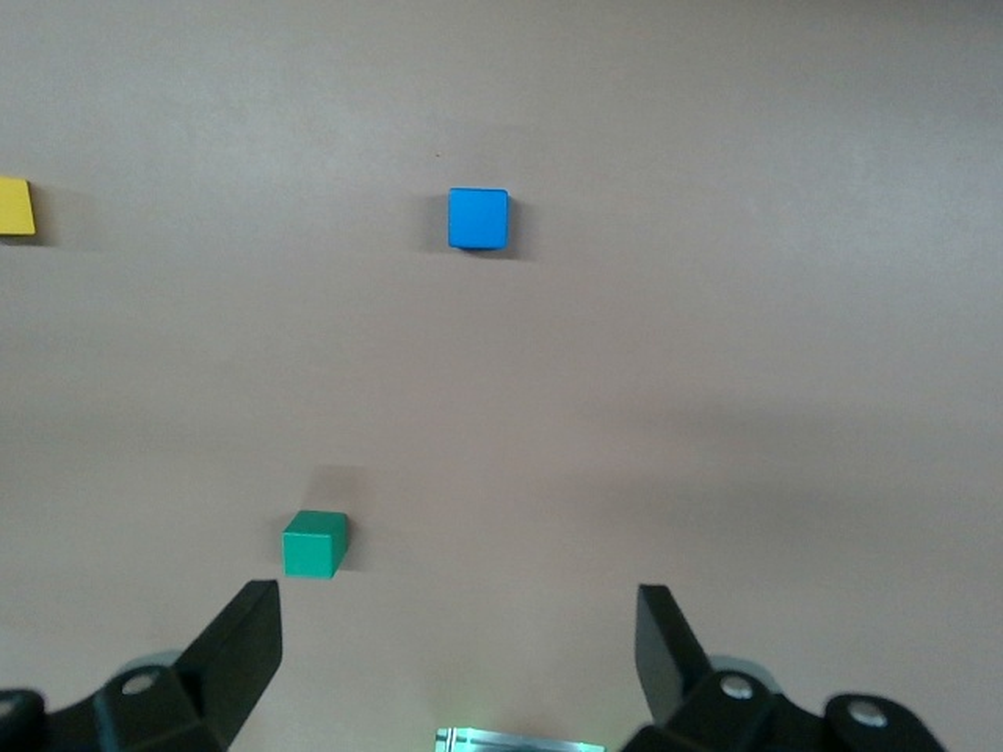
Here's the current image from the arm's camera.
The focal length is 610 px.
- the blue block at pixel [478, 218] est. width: 5.4 cm
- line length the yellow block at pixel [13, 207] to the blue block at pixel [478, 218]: 43.3 cm
